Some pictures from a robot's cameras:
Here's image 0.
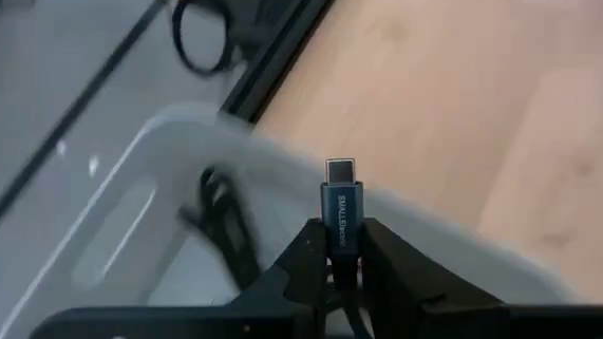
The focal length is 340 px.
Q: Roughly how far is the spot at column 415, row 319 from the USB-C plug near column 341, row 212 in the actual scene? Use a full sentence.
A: The real-world distance between the spot at column 415, row 319 and the USB-C plug near column 341, row 212 is approximately 0.035m.
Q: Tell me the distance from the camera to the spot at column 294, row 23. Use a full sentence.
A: The z-distance from the camera to the spot at column 294, row 23 is 0.240m.
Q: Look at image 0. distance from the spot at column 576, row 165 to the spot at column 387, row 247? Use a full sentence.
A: As the crow flies, the spot at column 576, row 165 to the spot at column 387, row 247 is 0.179m.
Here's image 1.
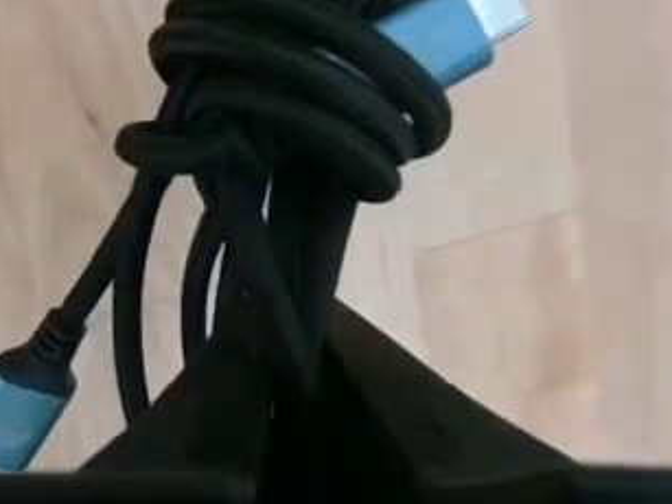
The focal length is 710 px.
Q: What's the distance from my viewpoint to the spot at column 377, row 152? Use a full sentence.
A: From the viewpoint of this photo, the spot at column 377, row 152 is 0.085m away.
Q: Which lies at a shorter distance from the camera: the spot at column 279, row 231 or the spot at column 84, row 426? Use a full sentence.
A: Between the spot at column 279, row 231 and the spot at column 84, row 426, the one that comes first in depth is the spot at column 279, row 231.
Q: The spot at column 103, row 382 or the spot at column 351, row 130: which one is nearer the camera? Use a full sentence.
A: Of the spot at column 351, row 130 and the spot at column 103, row 382, the one nearer the lens is the spot at column 351, row 130.
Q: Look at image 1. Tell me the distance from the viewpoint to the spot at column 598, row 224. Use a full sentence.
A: The camera sees the spot at column 598, row 224 at a depth of 0.199m.
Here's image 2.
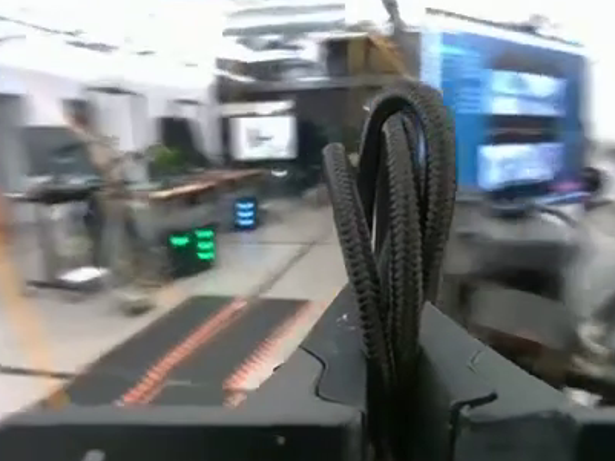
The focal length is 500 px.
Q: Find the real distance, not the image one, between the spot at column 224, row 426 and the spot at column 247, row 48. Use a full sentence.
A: A string stretched from the spot at column 224, row 426 to the spot at column 247, row 48 would measure 6.438m.
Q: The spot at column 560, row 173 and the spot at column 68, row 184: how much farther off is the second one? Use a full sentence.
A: The difference in camera distance, the spot at column 68, row 184 minus the spot at column 560, row 173, is 2.822m.
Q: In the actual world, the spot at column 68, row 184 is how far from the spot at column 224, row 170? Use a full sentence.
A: Measured point to point, the spot at column 68, row 184 and the spot at column 224, row 170 are 2.417m apart.
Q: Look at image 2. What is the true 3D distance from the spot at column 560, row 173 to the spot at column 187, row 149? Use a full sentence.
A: The distance of the spot at column 560, row 173 from the spot at column 187, row 149 is about 5.140m.
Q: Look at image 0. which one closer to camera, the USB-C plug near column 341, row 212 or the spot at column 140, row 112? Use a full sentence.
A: Looking at the USB-C plug near column 341, row 212 and the spot at column 140, row 112, what sits nearer the lens is the USB-C plug near column 341, row 212.
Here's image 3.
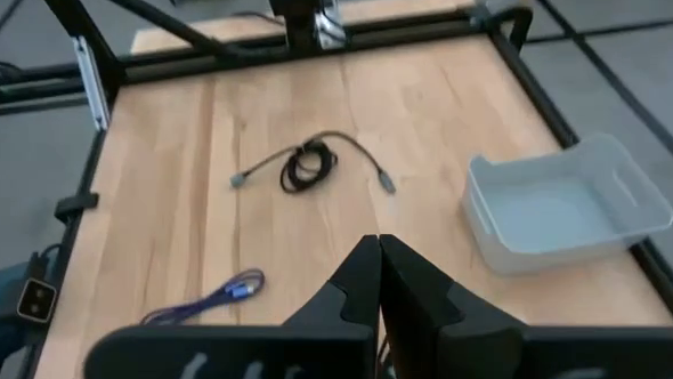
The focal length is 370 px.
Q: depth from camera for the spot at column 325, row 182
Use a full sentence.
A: The camera is separated from the spot at column 325, row 182 by 0.534m.
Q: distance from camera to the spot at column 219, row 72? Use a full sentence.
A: The depth of the spot at column 219, row 72 is 0.689m.
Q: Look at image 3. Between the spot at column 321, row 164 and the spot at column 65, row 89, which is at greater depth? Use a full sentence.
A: Of the pair the spot at column 321, row 164 and the spot at column 65, row 89, the one farther out is the spot at column 65, row 89.
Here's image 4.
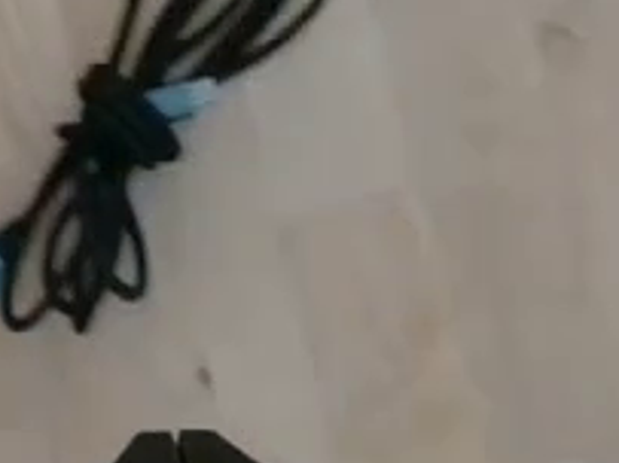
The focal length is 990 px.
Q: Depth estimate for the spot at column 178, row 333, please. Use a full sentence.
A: The spot at column 178, row 333 has a depth from the camera of 0.315m.
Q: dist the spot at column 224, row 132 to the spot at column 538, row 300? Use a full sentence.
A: Going straight from the spot at column 224, row 132 to the spot at column 538, row 300 covers 0.113m.
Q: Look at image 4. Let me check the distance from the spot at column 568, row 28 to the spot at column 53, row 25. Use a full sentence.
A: The actual distance between the spot at column 568, row 28 and the spot at column 53, row 25 is close to 0.158m.
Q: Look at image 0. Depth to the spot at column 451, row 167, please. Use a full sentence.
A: The picture puts the spot at column 451, row 167 at a depth of 0.205m.
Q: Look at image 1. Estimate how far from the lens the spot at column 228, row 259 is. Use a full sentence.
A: The camera sees the spot at column 228, row 259 at a depth of 0.089m.
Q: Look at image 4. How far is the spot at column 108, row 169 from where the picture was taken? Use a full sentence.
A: The distance between the lens and the spot at column 108, row 169 is 0.281m.
